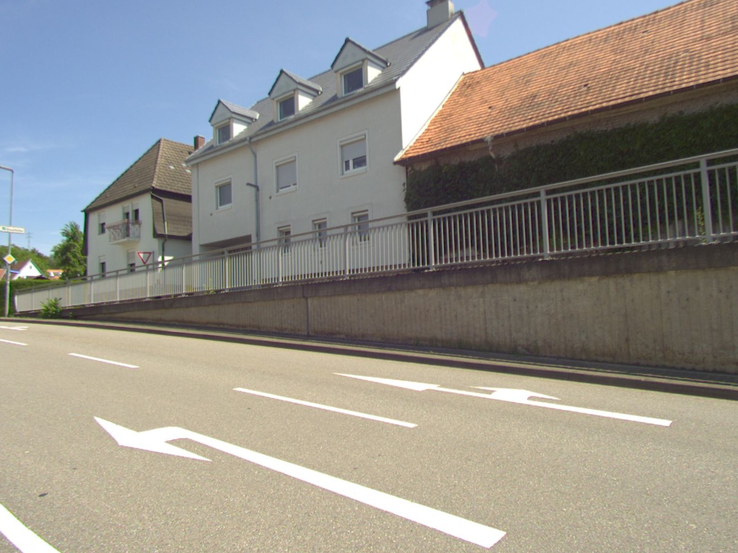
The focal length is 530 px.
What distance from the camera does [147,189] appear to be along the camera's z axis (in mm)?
30281

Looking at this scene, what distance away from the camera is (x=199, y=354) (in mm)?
11472

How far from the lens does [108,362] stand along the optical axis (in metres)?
10.6

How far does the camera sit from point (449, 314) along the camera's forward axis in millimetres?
10541

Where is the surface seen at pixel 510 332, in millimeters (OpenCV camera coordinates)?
(2588, 994, 9701)

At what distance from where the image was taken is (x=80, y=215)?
34.8 metres

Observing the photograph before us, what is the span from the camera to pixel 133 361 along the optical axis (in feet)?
35.0

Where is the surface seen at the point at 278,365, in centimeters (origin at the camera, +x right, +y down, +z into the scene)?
(-171, 162, 986)

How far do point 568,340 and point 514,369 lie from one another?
1.31m

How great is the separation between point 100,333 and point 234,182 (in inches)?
419

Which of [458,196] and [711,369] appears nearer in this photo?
[711,369]

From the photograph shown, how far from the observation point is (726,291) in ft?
24.9

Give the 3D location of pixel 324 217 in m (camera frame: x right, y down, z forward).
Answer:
(-1.88, -2.38, 21.83)

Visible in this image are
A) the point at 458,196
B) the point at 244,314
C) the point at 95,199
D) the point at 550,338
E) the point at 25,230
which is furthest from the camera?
the point at 95,199

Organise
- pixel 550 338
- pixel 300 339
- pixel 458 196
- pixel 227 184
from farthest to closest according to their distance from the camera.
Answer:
1. pixel 227 184
2. pixel 458 196
3. pixel 300 339
4. pixel 550 338

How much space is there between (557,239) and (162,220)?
22.6m

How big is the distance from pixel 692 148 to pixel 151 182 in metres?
27.3

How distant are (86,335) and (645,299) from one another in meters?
16.1

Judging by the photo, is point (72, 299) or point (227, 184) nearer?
point (72, 299)

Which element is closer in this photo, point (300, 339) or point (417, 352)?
point (417, 352)

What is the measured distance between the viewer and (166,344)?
44.8ft

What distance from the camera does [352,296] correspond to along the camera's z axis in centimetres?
1224

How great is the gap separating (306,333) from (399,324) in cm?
297
